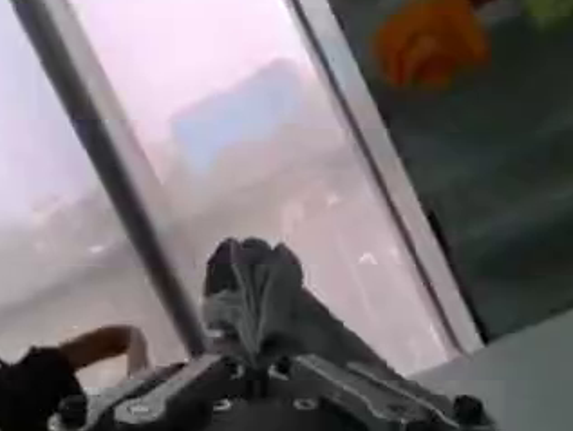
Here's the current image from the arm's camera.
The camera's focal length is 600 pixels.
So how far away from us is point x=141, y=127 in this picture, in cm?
174.2
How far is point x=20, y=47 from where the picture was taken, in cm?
171.0
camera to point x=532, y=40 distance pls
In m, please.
1.463
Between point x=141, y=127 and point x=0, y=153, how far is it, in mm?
468
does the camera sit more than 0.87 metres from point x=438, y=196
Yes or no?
Yes.
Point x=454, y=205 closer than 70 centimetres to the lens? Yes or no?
No.
